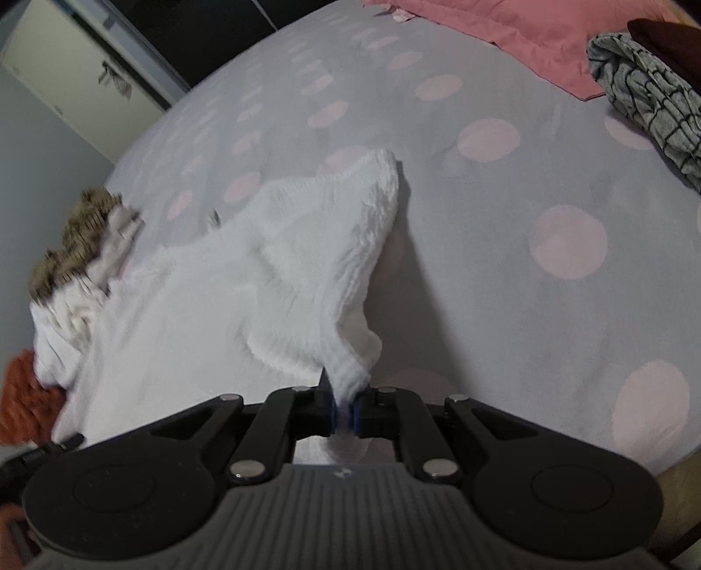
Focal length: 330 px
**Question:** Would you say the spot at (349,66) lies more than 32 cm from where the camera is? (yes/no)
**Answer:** Yes.

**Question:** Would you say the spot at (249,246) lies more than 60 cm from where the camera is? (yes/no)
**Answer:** No.

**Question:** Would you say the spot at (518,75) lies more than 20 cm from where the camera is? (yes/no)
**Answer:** Yes.

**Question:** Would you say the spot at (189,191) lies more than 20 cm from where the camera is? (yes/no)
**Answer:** Yes.

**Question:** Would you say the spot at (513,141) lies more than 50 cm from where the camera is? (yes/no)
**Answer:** No.

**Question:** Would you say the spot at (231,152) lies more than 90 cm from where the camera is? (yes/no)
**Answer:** No.

